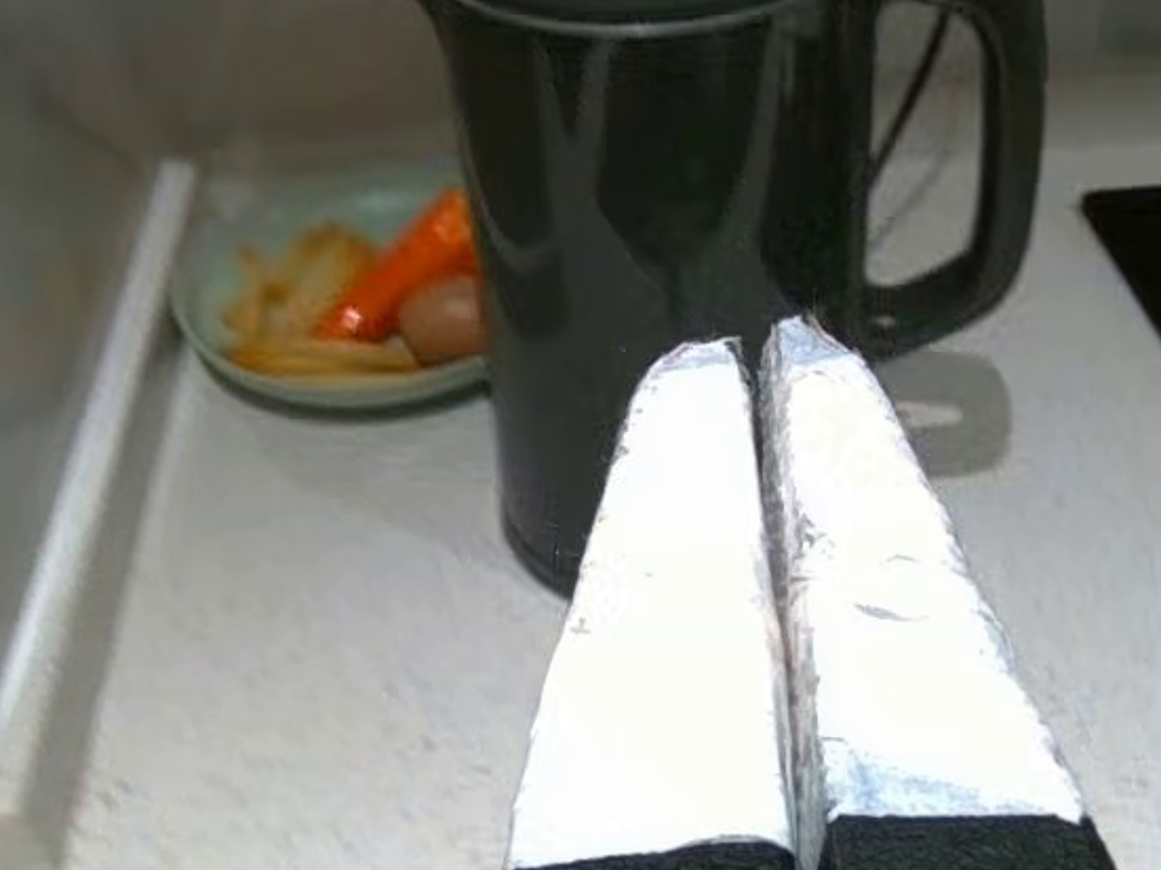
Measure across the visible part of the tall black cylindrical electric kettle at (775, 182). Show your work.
Physical size ~ 18.3 cm
Opposite edges: (479, 240), (1042, 131)
Apparent size = sqrt((1042 - 479)**2 + (240 - 131)**2) = 573 px
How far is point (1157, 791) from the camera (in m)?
0.458
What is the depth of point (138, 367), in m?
0.594
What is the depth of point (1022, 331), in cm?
64.2
